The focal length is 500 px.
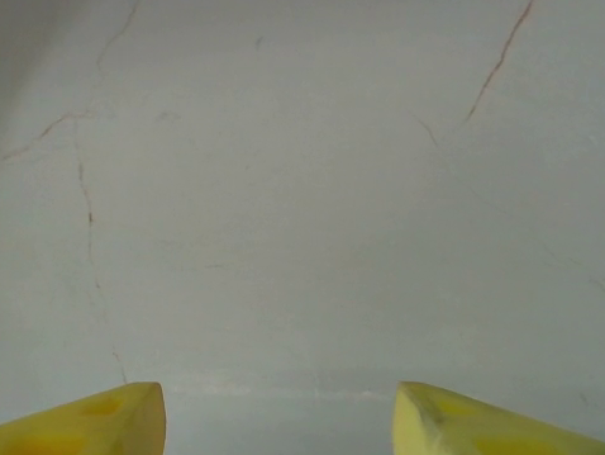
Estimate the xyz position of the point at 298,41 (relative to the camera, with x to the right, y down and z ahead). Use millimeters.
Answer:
(-1, -50, 135)

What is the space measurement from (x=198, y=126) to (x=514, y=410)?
0.115 meters

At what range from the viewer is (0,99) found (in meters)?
0.170

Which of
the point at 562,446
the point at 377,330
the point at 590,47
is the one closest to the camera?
the point at 562,446

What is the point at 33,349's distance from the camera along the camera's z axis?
0.584 ft

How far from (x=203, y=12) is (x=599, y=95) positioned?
0.343 feet

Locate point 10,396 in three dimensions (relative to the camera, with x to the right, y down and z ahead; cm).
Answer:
(-11.3, 6.5, 18.5)

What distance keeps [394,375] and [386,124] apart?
67 mm

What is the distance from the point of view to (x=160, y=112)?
0.150 metres

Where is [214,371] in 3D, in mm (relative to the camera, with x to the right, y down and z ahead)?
(-28, 45, 154)

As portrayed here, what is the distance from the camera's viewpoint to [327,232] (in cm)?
13.8

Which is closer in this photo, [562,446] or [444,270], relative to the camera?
[562,446]

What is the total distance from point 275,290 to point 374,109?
0.057m

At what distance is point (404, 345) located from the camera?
0.443ft

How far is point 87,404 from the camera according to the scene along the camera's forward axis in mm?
77

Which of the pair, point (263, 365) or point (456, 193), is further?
point (263, 365)

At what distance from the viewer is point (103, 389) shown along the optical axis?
0.556ft

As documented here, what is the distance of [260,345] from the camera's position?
0.487ft

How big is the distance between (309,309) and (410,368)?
0.031m

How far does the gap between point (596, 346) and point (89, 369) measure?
0.155 m

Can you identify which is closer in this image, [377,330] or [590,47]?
[590,47]

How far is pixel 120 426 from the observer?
71 mm

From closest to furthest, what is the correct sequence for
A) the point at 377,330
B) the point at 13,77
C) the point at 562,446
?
the point at 562,446 < the point at 377,330 < the point at 13,77
